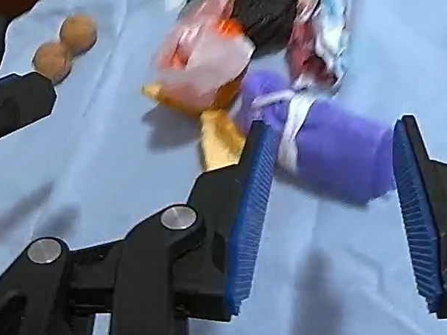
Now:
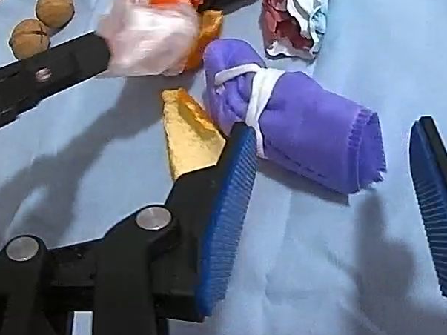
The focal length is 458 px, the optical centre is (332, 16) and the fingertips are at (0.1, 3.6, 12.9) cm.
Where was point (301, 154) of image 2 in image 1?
[331, 168]
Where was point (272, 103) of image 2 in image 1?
[306, 125]
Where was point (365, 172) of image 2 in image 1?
[385, 182]
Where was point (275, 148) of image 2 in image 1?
[308, 163]
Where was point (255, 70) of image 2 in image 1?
[290, 97]
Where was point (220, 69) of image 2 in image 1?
[257, 95]
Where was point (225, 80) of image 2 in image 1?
[262, 105]
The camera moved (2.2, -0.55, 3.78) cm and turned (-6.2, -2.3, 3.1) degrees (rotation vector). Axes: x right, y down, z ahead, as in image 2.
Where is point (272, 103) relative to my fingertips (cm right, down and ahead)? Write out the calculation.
Same point in image 1: (306, 125)
Lens distortion: small
With the camera's turn undone = (306, 125) rotated by (6.2, 2.3, -3.1) degrees = (329, 74)
Shift in x = 329 - 272 = 57 px
Pixels from centre = 329 - 332 = -3 px
Depth = (focal length * move right - pixels from centre * move ahead) / shift = (458 * 2.2 - (-3) * 3.78) / 57 = (1007.6 - (-11.34)) / 57 = 1018.94 / 57 = 17.9 cm
Right of the camera = (x - centre x) * depth / focal length = (272 - 332) * 17.9 / 458 = -2.3 cm
Down from the camera = (y - centre y) * depth / focal length = (103 - 16) * 17.9 / 458 = 3.4 cm
Offset = (right, down, depth) - fingertips = (-2.3, 3.4, 17.9) - (0.1, 3.6, 12.9) = (-2.4, -0.2, 5.0) cm
If I closed now, would that point be between the fingertips? no
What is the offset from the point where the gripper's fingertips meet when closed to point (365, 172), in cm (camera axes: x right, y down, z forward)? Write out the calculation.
Same point in image 1: (385, 182)
Lens distortion: small
With the camera's turn undone = (385, 182) rotated by (6.2, 2.3, -3.1) degrees = (409, 125)
Shift in y = 125 - 172 = -47 px
Pixels from centre = 125 - 16 = 109 px
Depth = (focal length * move down - pixels from centre * move ahead) / shift = (458 * (-0.55) - 109 * 3.78) / (-47) = (-251.9 - 412.02) / (-47) = -663.92 / (-47) = 14.1 cm
Right of the camera ≈ 1.1 cm
Down from the camera ≈ 5.0 cm
Offset = (right, down, depth) - fingertips = (1.1, 5.0, 14.1) - (0.1, 3.6, 12.9) = (1.0, 1.4, 1.2) cm
If I closed now, would that point be between the fingertips? maybe
